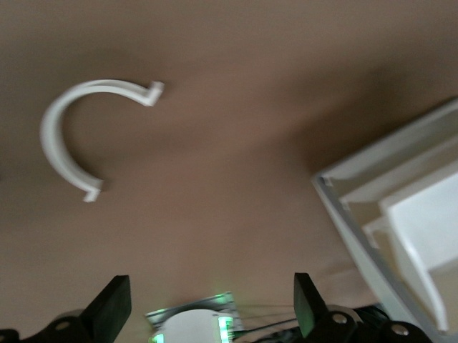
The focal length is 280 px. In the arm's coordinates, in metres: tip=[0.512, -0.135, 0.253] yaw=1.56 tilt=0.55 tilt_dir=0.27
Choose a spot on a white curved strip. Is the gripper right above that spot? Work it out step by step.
White curved strip: at (53, 144)
Going straight down, the gripper lands at: (188, 112)
Error right in the picture ≈ -0.173 m
Error up in the picture ≈ -0.019 m
Picture right, in the arm's axes = (cos(yaw), sin(yaw)) = (cos(1.56), sin(1.56)) = (0.011, 1.000)
Picture up, in the arm's axes = (-sin(yaw), cos(yaw)) = (-1.000, 0.011)
Move = error right × picture right + error up × picture up = -0.173 × (0.011, 1.000) + (-0.019) × (-1.000, 0.011) = (0.017, -0.173) m
New position = tip + move = (0.512, -0.135) + (0.017, -0.173) = (0.529, -0.308) m
Distance to move = √(0.017² + (-0.173)²) = 0.174 m
Lined up (within 0.02 m)? 0.174 ≥ 0.02, so no
